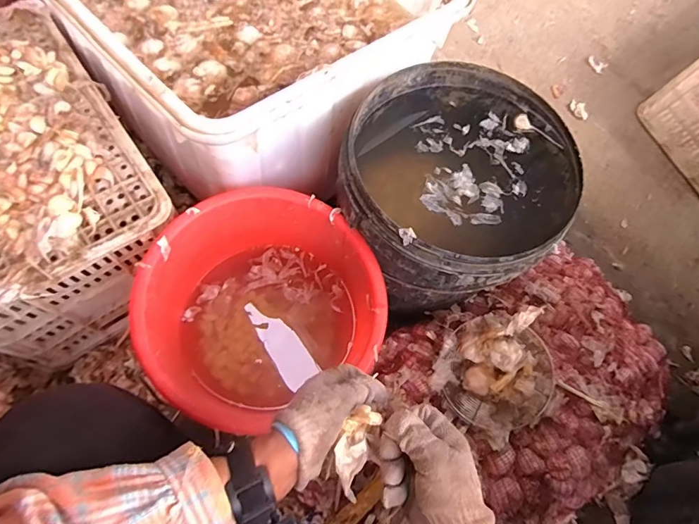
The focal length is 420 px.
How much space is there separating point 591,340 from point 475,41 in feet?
2.562

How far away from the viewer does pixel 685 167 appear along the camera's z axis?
1043mm

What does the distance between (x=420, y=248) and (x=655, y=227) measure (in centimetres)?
79.2

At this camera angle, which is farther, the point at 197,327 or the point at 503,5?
the point at 503,5

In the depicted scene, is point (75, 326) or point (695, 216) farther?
point (695, 216)

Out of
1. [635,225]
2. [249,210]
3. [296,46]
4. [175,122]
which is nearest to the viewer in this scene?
[175,122]

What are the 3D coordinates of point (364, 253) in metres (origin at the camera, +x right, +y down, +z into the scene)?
(0.024, -0.012, 0.645)

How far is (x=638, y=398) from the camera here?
716mm

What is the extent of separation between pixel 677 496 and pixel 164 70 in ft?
3.351

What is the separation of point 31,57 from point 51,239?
0.343 metres

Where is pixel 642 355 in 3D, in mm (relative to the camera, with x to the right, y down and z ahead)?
(531, 169, 750)

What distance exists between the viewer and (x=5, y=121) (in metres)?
0.653

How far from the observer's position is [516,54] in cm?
107.7

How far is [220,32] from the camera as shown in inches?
29.78

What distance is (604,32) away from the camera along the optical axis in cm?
115.9

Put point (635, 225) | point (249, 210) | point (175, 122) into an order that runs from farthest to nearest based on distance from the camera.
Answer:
point (635, 225) > point (249, 210) > point (175, 122)

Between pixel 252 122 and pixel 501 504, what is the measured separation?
660mm

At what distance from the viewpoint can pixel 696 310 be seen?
0.951 m

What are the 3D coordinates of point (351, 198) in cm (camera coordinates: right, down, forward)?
(0.4, -9.0, 59.6)

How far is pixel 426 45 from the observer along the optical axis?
2.357 feet

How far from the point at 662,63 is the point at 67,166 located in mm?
1429

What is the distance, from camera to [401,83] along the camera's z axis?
0.680 m

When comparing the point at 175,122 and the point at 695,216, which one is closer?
the point at 175,122
